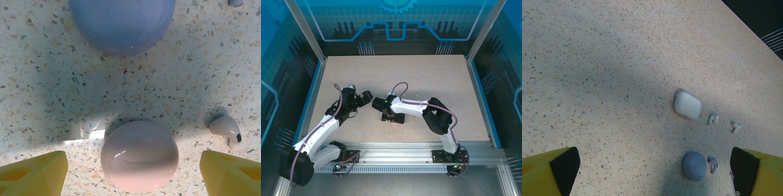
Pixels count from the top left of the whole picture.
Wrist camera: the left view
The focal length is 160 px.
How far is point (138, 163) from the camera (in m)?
0.097
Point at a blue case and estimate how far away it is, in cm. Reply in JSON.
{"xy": [122, 21], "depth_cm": 6.9}
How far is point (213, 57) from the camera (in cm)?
9.7
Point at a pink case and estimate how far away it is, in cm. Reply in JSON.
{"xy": [139, 155], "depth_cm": 9.6}
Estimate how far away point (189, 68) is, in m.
0.098
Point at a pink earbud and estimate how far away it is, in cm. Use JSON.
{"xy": [225, 128], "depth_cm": 10.1}
